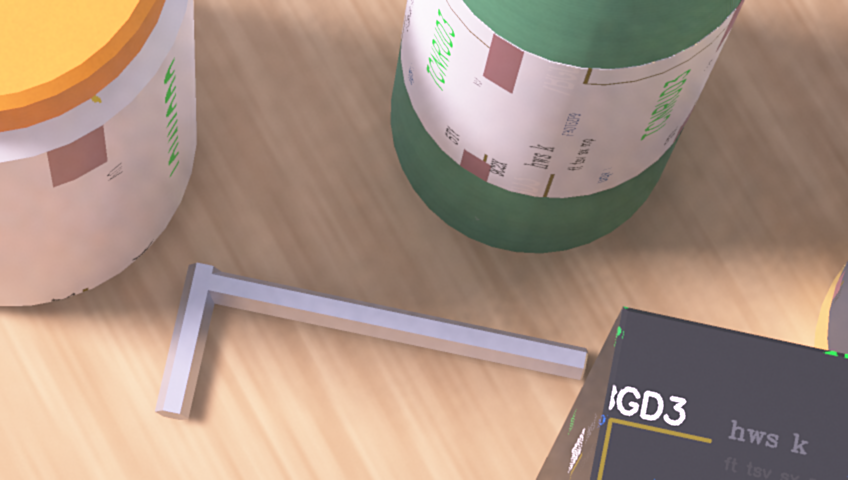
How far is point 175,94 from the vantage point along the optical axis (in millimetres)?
544

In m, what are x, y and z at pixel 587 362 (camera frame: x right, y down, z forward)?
(0.034, 0.025, 0.612)

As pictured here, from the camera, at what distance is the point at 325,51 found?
627mm

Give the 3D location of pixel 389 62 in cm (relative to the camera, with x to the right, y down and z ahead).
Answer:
(-0.7, -3.8, 62.8)

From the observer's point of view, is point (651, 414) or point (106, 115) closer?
point (651, 414)

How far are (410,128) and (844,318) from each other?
0.310 feet

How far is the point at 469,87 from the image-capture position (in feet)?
1.771

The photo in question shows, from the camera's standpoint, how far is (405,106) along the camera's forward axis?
1.944 ft

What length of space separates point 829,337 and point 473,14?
0.427 ft

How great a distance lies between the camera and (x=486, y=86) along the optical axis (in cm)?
53.3

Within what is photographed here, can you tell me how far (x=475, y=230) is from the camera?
2.006 feet

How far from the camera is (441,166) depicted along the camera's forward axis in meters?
0.590

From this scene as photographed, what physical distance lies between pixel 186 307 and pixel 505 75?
11.1cm

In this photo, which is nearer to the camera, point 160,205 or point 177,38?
point 177,38

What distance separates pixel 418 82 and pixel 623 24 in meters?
0.088

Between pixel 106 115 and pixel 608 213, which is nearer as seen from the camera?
pixel 106 115

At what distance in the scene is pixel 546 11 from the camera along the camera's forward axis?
1.600ft
